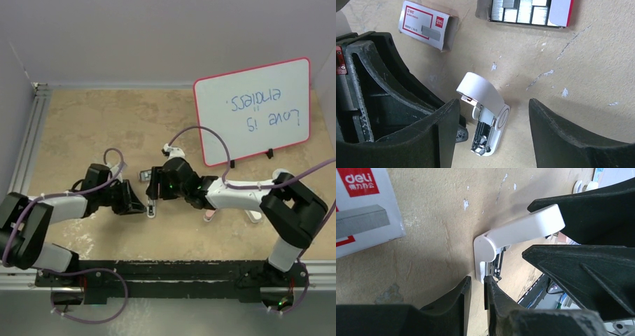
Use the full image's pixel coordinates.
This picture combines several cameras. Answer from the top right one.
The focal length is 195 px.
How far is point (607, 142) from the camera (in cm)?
6.7
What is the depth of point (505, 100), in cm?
19.3
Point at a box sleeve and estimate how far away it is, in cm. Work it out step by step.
Position in the image: (425, 24)
Edges: (421, 41), (433, 9)
Apparent size = √((433 − 421)² + (41 − 9)²) = 34 px
Real size ≈ 3.7 cm
Distance = focal length × real size ÷ apparent size = 195 × 3.7 ÷ 34 = 21.2 cm
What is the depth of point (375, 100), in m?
0.150
